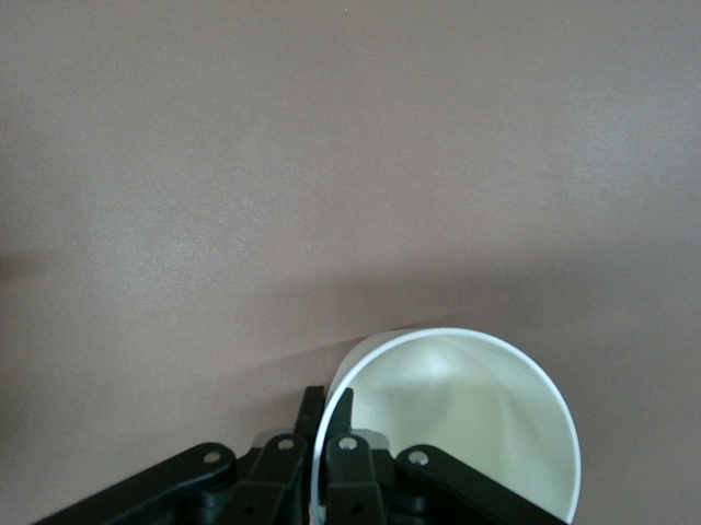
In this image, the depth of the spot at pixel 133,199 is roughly 19.7 cm.
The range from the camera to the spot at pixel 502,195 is 20.6 cm.
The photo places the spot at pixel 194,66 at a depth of 19.9 cm.
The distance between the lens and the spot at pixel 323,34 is 20.2 cm.
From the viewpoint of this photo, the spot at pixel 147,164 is 19.7 cm away.
